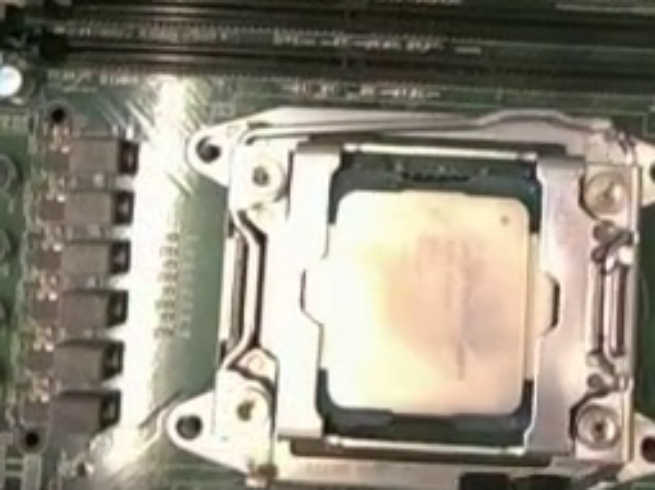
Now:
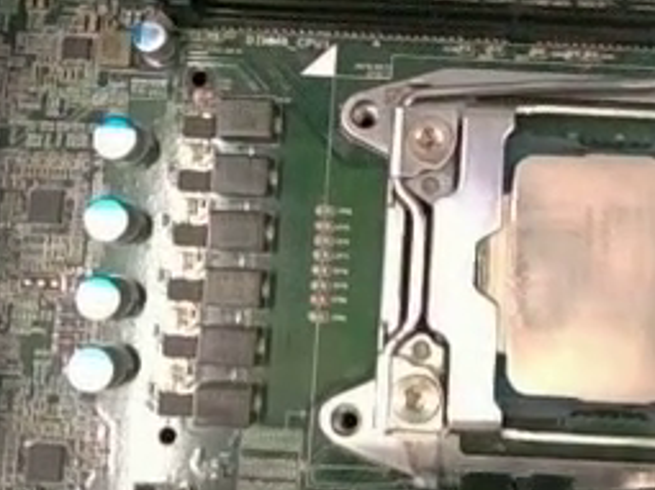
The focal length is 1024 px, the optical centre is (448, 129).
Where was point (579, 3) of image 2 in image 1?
[407, 45]
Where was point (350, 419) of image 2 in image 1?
[194, 425]
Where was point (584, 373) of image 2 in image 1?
[398, 387]
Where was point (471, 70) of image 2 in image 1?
[305, 109]
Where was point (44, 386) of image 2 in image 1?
out of view
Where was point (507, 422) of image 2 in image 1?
[328, 429]
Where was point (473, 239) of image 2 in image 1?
[302, 267]
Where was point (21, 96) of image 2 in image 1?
out of view
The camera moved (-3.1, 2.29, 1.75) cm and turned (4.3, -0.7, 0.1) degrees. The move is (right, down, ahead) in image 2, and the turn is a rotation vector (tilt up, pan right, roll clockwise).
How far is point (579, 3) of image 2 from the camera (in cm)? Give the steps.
Same point in image 1: (407, 45)
Lens distortion: small
Corrected for the turn = (407, 45) rotated by (-4.3, 0.7, -0.1) degrees = (420, 122)
Disparity in x = 420 - 579 = -159 px
Pixels from centre = 420 - 448 = -28 px
Depth = (focal length * move right - pixels from centre * move ahead) / disparity = (1024 * (-3.1) - (-28) * 1.75) / (-159) = (-3174.4 - (-49)) / (-159) = -3125.4 / (-159) = 19.7 cm
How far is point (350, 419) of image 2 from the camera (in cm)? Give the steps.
Same point in image 1: (194, 425)
Lens distortion: small
Corrected for the turn = (194, 425) rotated by (-4.3, 0.7, -0.1) degrees = (202, 510)
Disparity in x = 202 - 350 = -148 px
Pixels from centre = 202 - 448 = -246 px
Depth = (focal length * move right - pixels from centre * move ahead) / disparity = (1024 * (-3.1) - (-246) * 1.75) / (-148) = (-3174.4 - (-430.5)) / (-148) = -2743.9 / (-148) = 18.5 cm
